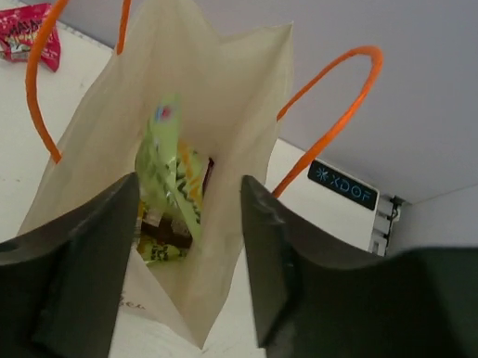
The fingertips would come level with the bag seen at 232,83 after a forward move of fifteen centimetres.
The lateral correction needed for the bag seen at 232,83 is to the right.
